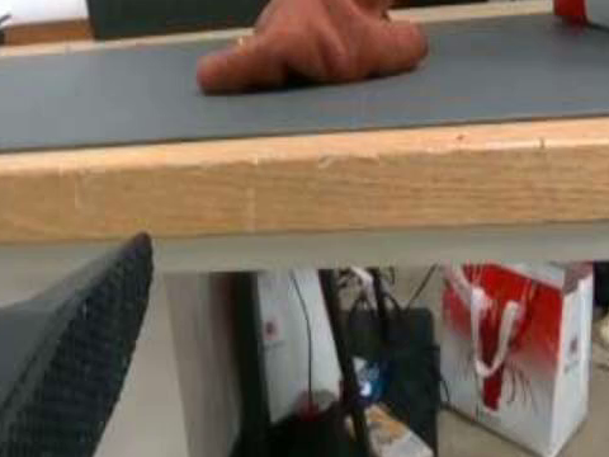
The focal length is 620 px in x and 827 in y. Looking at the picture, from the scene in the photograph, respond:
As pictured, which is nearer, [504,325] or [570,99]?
[570,99]

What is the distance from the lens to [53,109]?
324 millimetres

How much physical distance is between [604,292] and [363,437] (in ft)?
2.562

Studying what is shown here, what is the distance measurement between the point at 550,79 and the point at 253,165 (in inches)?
5.90

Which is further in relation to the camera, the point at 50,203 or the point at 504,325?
the point at 504,325

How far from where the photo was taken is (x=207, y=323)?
116.0 cm

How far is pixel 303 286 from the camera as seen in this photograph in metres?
1.196

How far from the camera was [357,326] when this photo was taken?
5.260 ft

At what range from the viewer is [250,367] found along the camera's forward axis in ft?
3.910

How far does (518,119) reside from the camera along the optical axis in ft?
0.728

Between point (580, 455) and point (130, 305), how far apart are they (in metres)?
1.331

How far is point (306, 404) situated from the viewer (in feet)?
4.194

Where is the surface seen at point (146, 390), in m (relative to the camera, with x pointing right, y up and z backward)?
(-0.263, -0.205, -1.066)

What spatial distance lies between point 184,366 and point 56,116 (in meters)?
0.799

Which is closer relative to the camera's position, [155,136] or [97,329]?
[97,329]

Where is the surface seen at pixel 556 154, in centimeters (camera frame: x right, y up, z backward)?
(8.3, 1.8, -19.8)

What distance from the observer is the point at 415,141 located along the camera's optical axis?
211 millimetres

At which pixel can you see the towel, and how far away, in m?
(316, 22), 0.310 m
